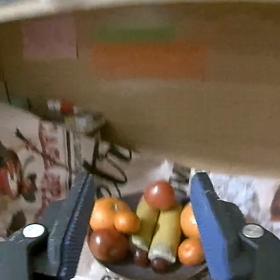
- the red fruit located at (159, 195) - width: 0.044 metres.
